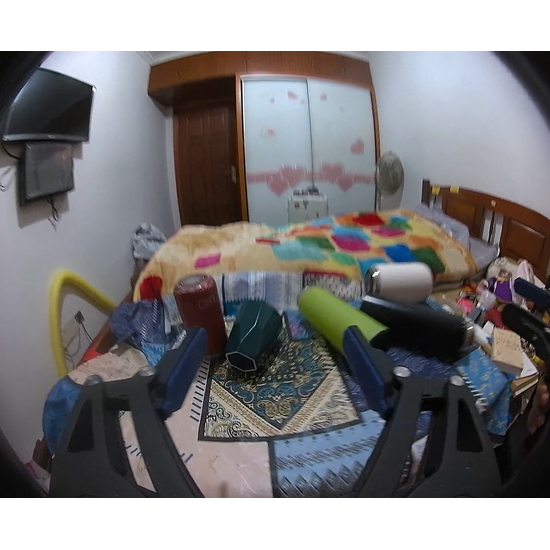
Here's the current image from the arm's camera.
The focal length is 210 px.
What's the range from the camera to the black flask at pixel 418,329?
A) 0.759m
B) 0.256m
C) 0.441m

B)

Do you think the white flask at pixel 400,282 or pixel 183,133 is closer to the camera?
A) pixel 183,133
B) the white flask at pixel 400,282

B)

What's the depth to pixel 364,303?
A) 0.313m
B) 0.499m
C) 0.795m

A)

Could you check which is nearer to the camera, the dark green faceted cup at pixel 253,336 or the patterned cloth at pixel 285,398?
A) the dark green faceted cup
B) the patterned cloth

B)

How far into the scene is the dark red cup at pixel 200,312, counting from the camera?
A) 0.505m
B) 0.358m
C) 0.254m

C)

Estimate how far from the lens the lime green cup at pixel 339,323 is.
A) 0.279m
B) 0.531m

A)

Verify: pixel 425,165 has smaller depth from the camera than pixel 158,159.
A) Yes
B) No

A)

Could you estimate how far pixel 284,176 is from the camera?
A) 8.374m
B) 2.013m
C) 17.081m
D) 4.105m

B)

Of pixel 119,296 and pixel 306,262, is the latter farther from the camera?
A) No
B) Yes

A)

